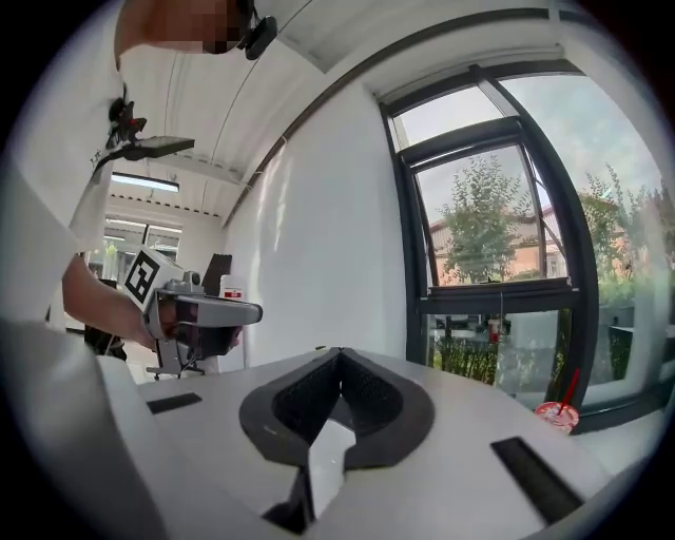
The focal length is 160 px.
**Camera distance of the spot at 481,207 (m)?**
Maybe 0.580 meters.

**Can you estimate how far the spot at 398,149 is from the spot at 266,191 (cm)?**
About 136.0 centimeters.

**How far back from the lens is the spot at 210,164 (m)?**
Roughly 1.632 meters.

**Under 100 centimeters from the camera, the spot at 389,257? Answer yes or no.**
Yes.

